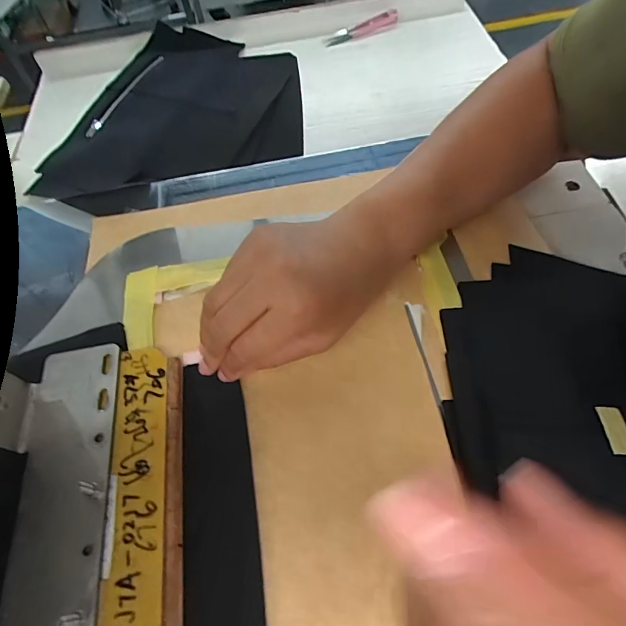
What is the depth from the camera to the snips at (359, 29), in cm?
53.1
